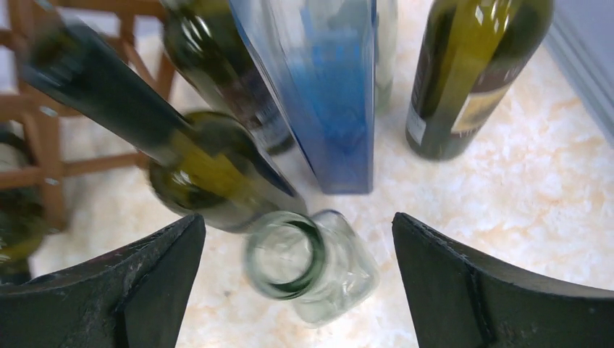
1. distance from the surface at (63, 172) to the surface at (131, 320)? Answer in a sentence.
The distance separating the surface at (63, 172) and the surface at (131, 320) is roughly 14.4 in.
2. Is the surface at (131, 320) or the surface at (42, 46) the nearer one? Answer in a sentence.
Of the surface at (131, 320) and the surface at (42, 46), the shallower in depth is the surface at (131, 320).
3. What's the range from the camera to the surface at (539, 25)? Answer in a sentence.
The camera is separated from the surface at (539, 25) by 7.4 in.
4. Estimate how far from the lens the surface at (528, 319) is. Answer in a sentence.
The photo places the surface at (528, 319) at a depth of 2.4 in.
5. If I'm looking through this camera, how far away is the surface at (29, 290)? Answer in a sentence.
As far as I can tell, the surface at (29, 290) is 2.4 in from the camera.
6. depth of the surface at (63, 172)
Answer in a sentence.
The camera's distance to the surface at (63, 172) comes out to 14.2 in.
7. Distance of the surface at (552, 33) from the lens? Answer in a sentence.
In this image, the depth of the surface at (552, 33) is roughly 15.3 in.
